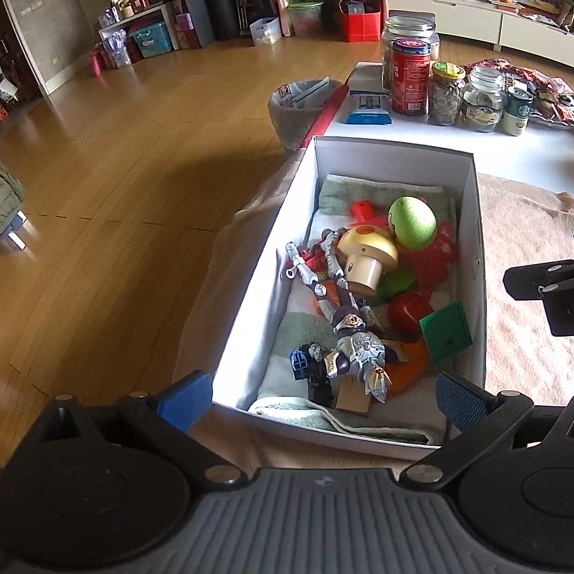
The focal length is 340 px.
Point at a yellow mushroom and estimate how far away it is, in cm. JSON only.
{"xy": [368, 261], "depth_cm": 34.0}
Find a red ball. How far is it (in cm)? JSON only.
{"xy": [410, 311], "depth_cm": 32.6}
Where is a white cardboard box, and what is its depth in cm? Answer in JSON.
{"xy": [260, 298], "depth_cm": 31.3}
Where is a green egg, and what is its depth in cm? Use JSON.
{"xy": [412, 224], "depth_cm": 31.5}
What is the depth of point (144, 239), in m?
0.96
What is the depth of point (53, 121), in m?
1.90
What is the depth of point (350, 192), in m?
0.44
